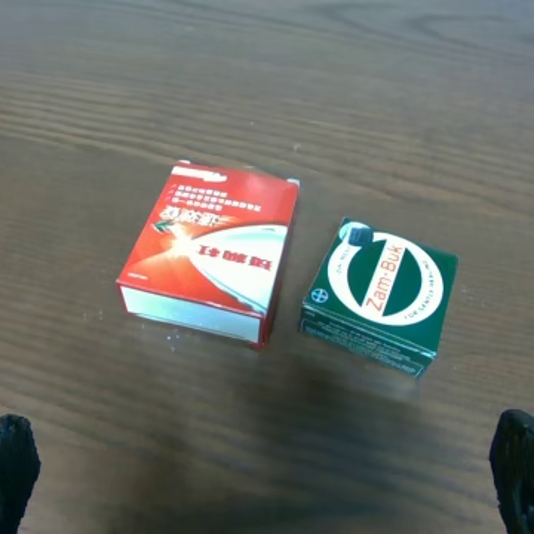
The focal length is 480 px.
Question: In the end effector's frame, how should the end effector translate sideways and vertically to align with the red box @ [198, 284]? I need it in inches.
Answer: The gripper should go 1.0 in left and 1.2 in down.

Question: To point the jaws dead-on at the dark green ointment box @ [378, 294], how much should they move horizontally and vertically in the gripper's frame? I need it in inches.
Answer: It's 2.3 in right and 1.5 in down.

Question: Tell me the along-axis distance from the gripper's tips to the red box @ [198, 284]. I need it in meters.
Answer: 0.125 m along the approach axis.

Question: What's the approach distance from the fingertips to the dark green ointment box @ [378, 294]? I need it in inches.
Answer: I'd say 5.0 in.

